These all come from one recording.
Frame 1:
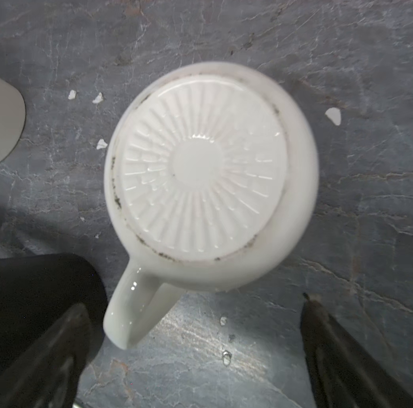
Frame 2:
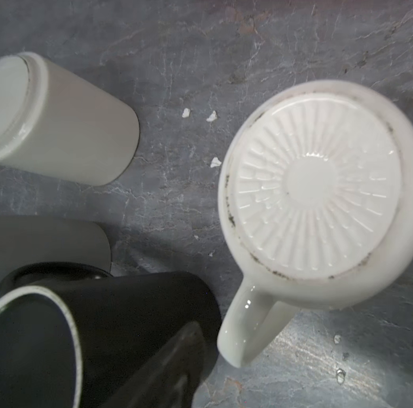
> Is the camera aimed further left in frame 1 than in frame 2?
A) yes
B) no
B)
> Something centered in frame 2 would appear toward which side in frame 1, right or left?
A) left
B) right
A)
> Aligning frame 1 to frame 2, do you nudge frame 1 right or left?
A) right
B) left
A)
